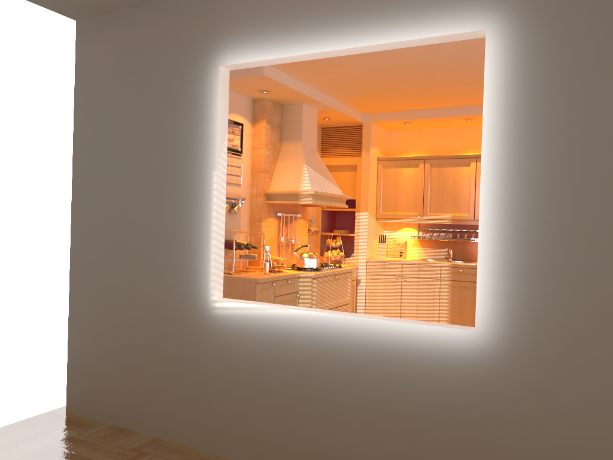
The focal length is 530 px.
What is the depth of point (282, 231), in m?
5.602
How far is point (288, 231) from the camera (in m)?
5.752
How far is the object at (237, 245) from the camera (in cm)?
498.6
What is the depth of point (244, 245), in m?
5.050
